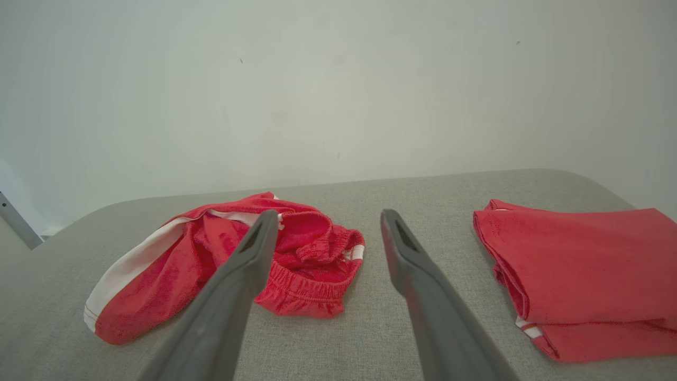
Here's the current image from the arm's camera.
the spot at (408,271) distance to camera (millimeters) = 77
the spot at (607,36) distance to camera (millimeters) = 418
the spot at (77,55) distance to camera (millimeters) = 590
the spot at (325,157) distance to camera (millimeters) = 616
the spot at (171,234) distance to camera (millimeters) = 272
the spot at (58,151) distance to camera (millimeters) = 735
